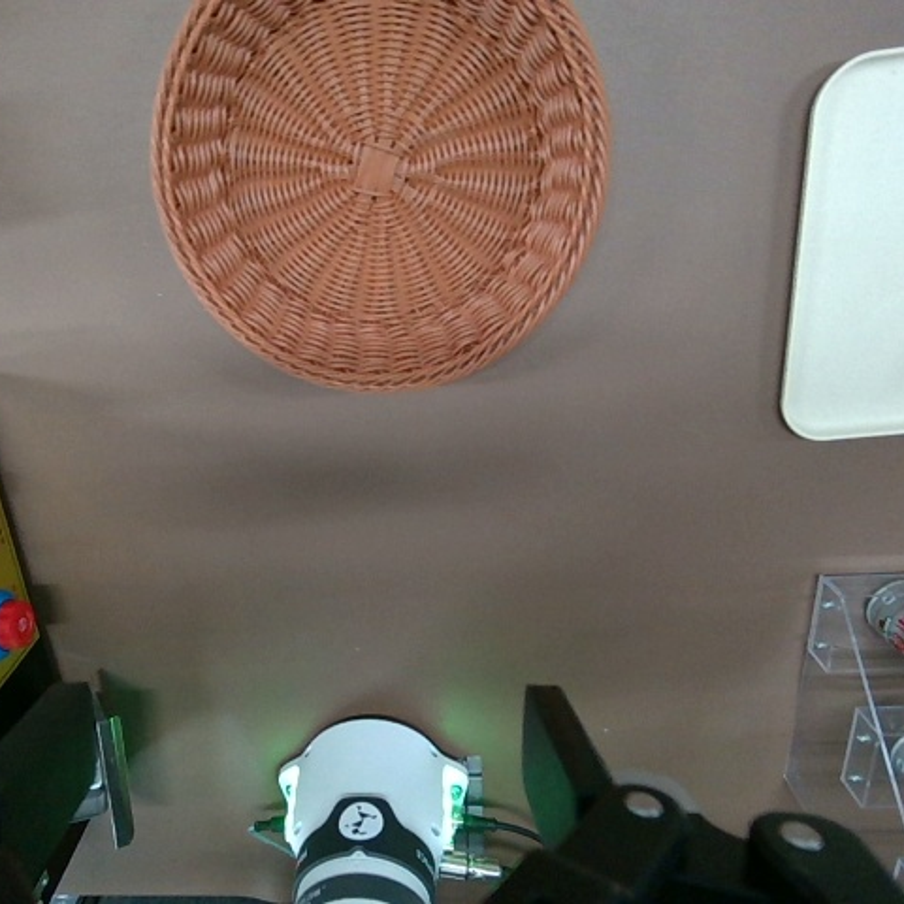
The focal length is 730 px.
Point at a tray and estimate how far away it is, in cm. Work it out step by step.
Position in the image: (871, 245)
Edge pixels: (872, 51), (872, 435)
Apparent span = 435 - 51 = 384 px
Physical span ≈ 26.6 cm
Depth = focal length · physical span / apparent span = 730 · 26.6 / 384 = 50.6 cm
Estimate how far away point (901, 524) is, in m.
0.589
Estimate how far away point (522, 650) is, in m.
0.663
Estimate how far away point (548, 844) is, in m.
0.126
